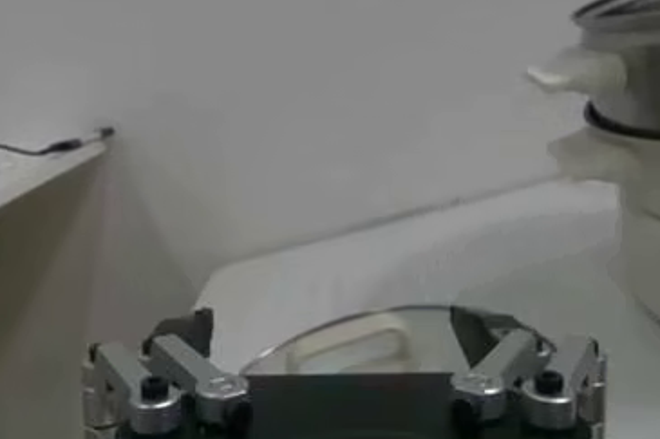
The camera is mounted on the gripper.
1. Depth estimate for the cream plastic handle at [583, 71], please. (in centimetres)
Roughly 35.8 centimetres from the viewpoint.
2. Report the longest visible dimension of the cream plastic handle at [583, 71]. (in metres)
It's 0.059 metres long.
